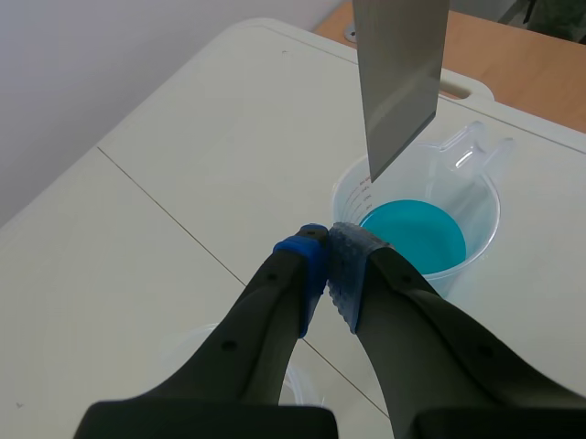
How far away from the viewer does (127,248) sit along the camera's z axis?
354 mm

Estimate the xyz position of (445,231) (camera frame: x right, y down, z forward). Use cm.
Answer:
(10.7, 0.3, 25.6)

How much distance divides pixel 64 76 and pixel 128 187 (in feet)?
0.814

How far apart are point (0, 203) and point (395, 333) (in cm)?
64.2

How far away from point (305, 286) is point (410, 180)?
0.176 meters

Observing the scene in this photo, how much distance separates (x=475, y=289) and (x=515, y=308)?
2.7 cm

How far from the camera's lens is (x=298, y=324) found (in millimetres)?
108

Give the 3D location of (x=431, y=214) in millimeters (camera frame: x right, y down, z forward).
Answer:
(100, -9, 264)

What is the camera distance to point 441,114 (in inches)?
13.20

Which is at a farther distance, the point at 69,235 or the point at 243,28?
the point at 243,28

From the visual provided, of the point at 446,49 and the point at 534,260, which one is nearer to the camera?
the point at 534,260

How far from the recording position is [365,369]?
25.0 cm

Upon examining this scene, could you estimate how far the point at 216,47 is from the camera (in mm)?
476

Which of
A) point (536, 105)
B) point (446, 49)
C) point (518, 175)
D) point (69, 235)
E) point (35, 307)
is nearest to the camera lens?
point (518, 175)

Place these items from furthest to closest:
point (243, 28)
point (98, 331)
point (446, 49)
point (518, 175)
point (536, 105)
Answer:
1. point (446, 49)
2. point (536, 105)
3. point (243, 28)
4. point (98, 331)
5. point (518, 175)

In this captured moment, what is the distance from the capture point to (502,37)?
2.138 feet

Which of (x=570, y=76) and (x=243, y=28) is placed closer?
(x=243, y=28)

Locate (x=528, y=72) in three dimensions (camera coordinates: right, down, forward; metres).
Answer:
(0.394, -0.262, 0.603)

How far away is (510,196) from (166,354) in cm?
30.4

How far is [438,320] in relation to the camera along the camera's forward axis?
75 mm

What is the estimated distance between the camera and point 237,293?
0.992ft

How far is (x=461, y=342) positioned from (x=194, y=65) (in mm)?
494

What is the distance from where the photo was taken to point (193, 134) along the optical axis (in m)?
0.406
